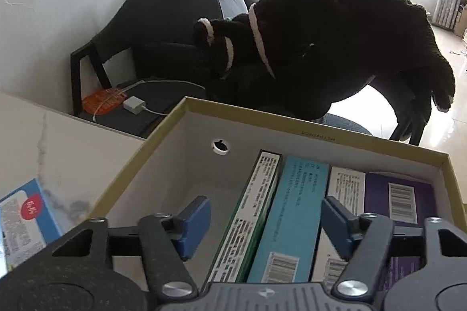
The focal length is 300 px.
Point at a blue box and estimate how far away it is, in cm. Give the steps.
Pixel: (288, 242)
Edge pixels: (267, 218), (318, 230)
Span in pixels = √((318 - 267)² + (230 - 218)²) = 52 px
True span ≈ 3.6 cm
Depth = focal length · true span / span in pixels = 300 · 3.6 / 52 = 20.8 cm
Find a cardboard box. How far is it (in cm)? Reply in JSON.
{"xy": [233, 261], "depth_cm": 16.5}
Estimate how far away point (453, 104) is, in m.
2.031
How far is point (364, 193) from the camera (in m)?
0.219
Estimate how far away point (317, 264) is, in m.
0.174
